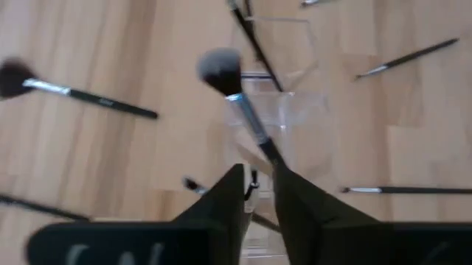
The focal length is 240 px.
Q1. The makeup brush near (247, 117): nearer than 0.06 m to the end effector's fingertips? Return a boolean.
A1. true

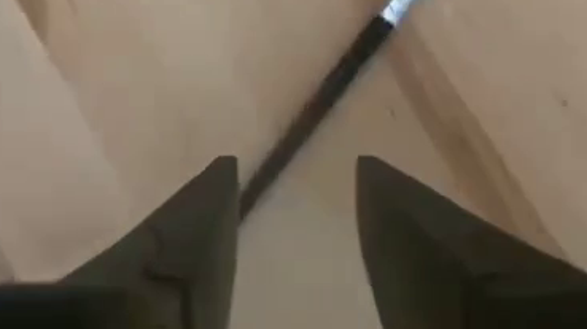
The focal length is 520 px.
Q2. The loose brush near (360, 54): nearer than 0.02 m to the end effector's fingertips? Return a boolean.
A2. false

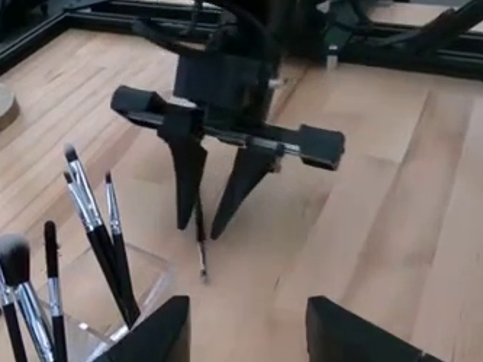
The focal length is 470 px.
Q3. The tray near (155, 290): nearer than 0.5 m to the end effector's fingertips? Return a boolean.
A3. true

